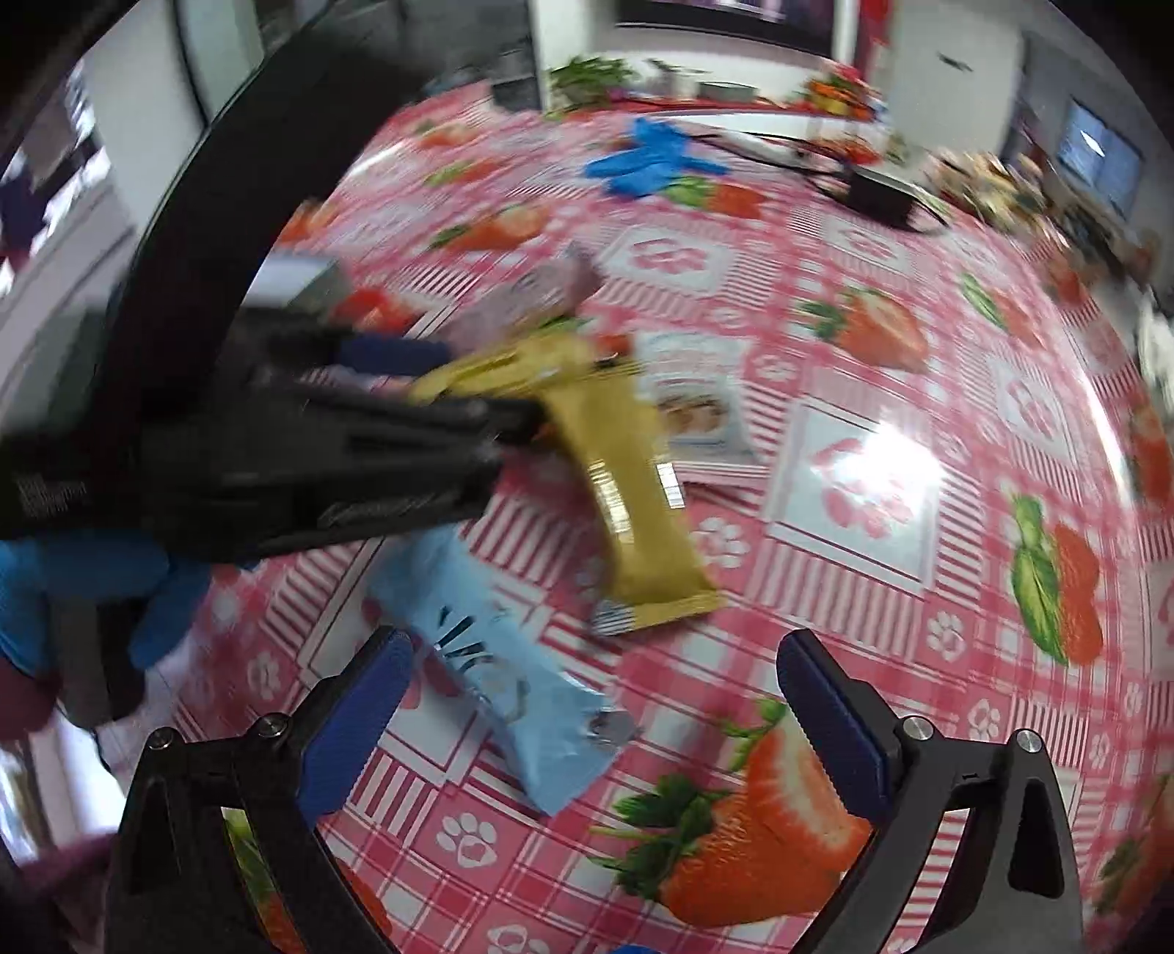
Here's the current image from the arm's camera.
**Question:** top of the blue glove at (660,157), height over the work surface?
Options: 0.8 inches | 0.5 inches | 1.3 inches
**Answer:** 1.3 inches

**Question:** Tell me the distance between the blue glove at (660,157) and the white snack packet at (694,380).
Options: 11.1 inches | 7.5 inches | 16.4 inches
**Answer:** 11.1 inches

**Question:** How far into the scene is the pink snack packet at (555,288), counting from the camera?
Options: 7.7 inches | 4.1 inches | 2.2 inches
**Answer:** 7.7 inches

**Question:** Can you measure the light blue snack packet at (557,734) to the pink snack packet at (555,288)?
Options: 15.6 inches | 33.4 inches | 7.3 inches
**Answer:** 7.3 inches

